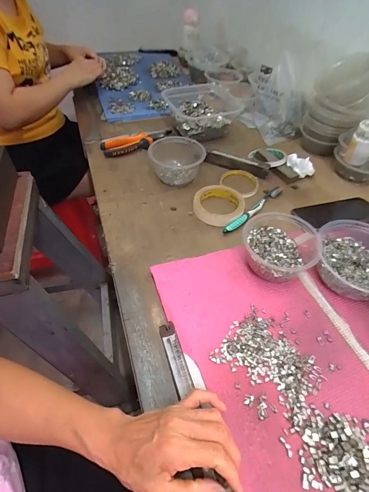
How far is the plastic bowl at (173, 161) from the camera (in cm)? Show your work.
Edges: (147, 154), (206, 154)
Real size parallel to the image plane ≈ 12.5 cm
Size in the image = 206 - 147 = 59 px
Focal length ≈ 290 px
Depth = focal length * real size / size in the image = 290 * 12.5 / 59 = 61.4 cm
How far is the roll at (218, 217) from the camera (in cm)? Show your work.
Edges: (192, 205), (245, 205)
Real size parallel to the image plane ≈ 10.3 cm
Size in the image = 245 - 192 = 53 px
Depth = focal length * real size / size in the image = 290 * 10.3 / 53 = 56.4 cm
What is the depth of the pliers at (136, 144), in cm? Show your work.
Edges: (101, 150), (173, 133)
Real size parallel to the image plane ≈ 17.7 cm
Size in the image = sqrt((173 - 101)^2 + (150 - 133)^2) = 74 px
Depth = focal length * real size / size in the image = 290 * 17.7 / 74 = 69.4 cm
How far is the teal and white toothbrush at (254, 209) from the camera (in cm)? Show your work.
Edges: (225, 233), (280, 187)
Real size parallel to the image plane ≈ 14.1 cm
Size in the image = sqrt((280 - 225)^2 + (233 - 187)^2) = 72 px
Depth = focal length * real size / size in the image = 290 * 14.1 / 72 = 56.8 cm
